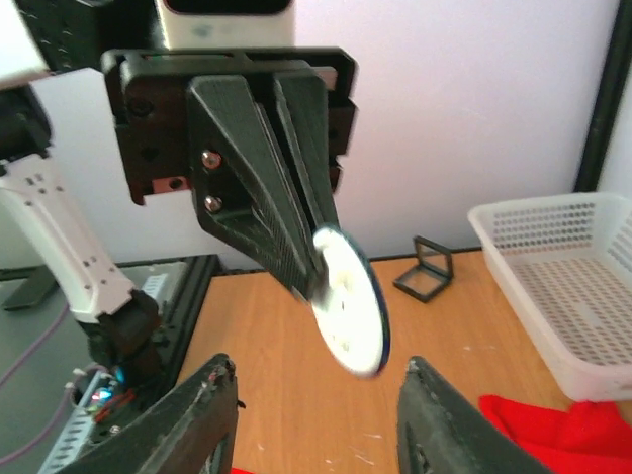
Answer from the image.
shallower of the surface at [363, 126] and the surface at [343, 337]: the surface at [343, 337]
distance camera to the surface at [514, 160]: 72.6 cm
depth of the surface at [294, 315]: 65.2 cm
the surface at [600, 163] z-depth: 70.3 cm
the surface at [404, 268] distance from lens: 71.6 cm
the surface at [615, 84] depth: 63.0 cm
